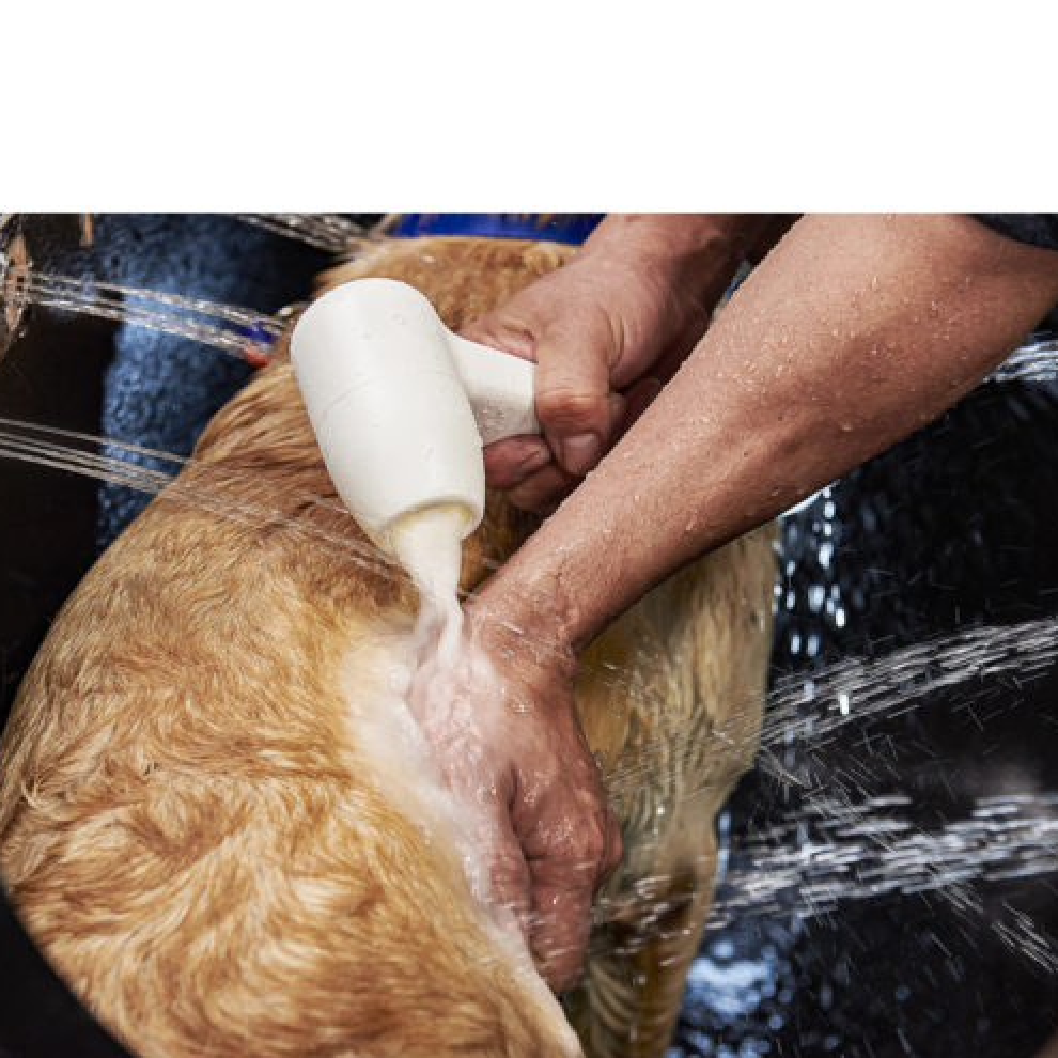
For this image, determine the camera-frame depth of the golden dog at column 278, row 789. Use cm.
104.2 cm
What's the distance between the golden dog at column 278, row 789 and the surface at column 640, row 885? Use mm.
211 mm
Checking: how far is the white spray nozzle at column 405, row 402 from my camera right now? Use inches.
43.2 in
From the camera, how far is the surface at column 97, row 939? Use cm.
99.5 cm
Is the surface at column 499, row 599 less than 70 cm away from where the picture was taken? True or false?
false
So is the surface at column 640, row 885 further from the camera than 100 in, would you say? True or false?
false
